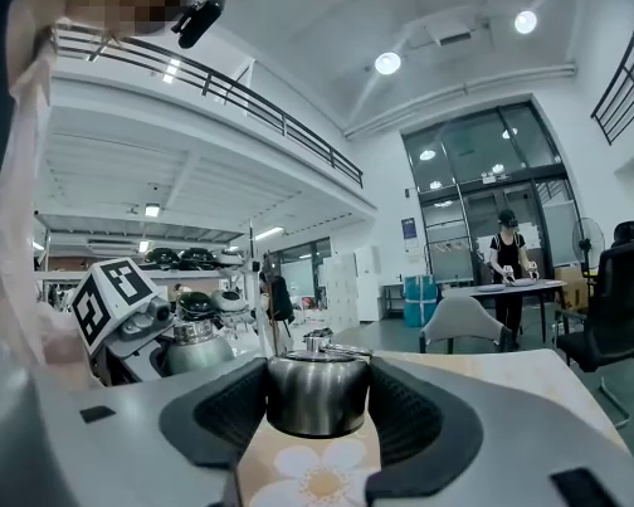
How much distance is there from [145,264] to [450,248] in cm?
472.2

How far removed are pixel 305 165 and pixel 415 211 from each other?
268.5 cm

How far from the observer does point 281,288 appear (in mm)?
2337

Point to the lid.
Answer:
[315,355]

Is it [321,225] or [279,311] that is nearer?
[279,311]

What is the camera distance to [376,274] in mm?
4046

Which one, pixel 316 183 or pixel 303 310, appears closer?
pixel 316 183

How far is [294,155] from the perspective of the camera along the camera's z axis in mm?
2436

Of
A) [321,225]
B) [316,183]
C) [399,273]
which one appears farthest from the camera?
[321,225]

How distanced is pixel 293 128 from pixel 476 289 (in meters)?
3.355

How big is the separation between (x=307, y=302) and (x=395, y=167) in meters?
4.410

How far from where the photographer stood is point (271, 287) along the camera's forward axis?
7.358ft

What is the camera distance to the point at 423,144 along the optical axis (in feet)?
13.445

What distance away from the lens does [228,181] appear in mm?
2775

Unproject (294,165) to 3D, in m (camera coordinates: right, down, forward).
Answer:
(-0.303, -1.218, 2.502)

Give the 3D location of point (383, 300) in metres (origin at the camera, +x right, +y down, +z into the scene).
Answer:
(1.461, 1.020, 3.979)

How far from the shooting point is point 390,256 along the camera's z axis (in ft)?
13.611

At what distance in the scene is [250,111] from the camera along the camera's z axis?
2.327 meters
